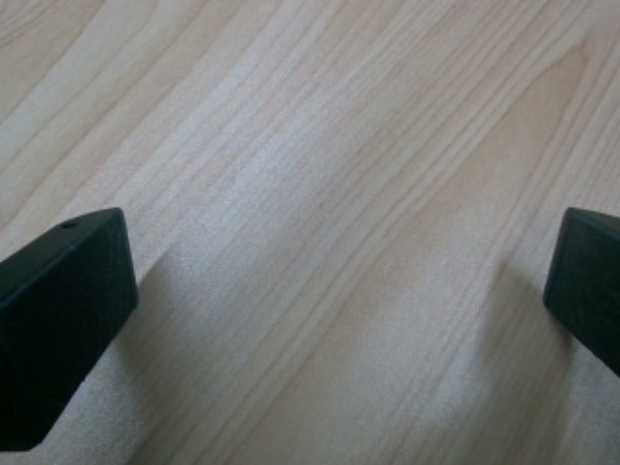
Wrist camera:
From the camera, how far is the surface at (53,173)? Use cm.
10.8
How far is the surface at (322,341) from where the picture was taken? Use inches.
3.6
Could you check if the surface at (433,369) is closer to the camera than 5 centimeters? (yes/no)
no
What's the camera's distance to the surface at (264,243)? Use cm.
10.1
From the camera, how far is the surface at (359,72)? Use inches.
4.7
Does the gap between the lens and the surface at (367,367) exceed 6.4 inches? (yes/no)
no
